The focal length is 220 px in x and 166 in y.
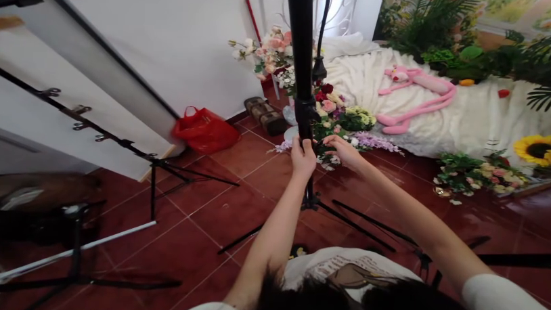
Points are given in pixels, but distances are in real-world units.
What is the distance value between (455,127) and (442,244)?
1628 mm

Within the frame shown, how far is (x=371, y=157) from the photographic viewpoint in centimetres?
207.5

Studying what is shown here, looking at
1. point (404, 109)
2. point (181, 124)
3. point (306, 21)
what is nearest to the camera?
point (306, 21)

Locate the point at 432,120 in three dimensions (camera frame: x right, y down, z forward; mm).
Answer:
(1220, -346, 1451)

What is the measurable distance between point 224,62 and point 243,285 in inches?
76.25

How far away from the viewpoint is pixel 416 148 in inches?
64.29

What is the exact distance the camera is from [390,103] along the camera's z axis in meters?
1.627

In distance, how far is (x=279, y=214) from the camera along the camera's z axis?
41.6cm

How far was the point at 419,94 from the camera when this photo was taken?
1648 millimetres

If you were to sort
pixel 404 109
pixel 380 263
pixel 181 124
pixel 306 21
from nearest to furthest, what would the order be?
1. pixel 306 21
2. pixel 380 263
3. pixel 404 109
4. pixel 181 124

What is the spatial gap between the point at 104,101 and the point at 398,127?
67.19 inches

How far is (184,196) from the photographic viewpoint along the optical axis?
1.898m

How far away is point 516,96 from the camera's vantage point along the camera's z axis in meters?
1.491

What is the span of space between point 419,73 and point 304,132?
1.942 m

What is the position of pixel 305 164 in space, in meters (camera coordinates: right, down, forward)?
(0.066, 0.027, 0.469)

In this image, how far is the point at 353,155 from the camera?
458 millimetres

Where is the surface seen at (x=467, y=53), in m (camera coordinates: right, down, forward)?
(1.700, -1.198, 1.521)

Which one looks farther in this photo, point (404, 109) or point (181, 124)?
point (181, 124)

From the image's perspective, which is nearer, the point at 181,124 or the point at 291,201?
the point at 291,201

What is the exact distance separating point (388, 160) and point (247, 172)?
127.5 cm

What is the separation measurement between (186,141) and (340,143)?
1.881 metres

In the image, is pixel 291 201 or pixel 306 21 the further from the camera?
pixel 291 201

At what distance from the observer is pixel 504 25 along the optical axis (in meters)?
1.399
